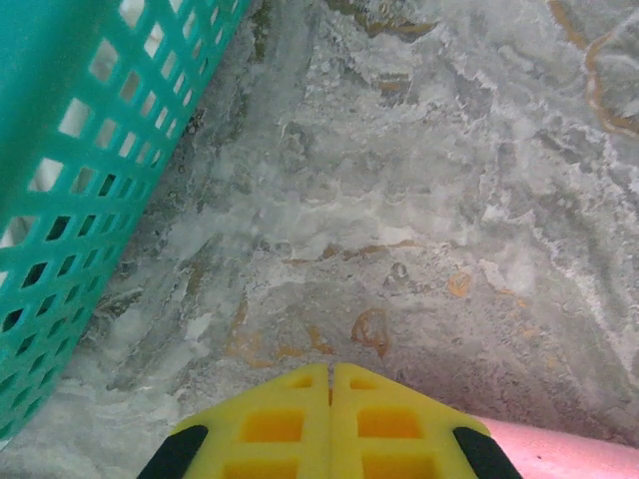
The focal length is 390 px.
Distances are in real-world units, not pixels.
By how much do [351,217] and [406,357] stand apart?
0.052 m

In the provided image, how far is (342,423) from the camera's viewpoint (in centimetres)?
6.4

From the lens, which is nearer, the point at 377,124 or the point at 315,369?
the point at 315,369

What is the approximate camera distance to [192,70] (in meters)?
0.117

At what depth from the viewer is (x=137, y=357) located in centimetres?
13.8

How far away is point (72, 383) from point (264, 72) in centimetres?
13.1

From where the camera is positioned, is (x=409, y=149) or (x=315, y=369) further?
(x=409, y=149)

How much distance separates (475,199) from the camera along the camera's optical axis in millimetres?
136

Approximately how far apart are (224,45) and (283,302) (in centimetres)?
9.1

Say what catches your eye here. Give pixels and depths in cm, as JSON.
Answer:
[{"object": "basket", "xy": [91, 150], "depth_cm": 8.4}]

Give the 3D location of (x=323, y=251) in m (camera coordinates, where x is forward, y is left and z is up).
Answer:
(0.137, 0.000, -0.004)

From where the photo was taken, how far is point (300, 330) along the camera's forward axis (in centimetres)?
13.7

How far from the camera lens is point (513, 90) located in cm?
13.7

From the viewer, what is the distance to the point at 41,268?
0.087 m

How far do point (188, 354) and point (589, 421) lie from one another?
0.462ft

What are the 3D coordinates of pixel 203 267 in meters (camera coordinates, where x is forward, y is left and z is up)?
(0.138, 0.043, -0.010)

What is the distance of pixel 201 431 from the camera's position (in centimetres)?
6.2

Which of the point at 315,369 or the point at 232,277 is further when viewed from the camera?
the point at 232,277
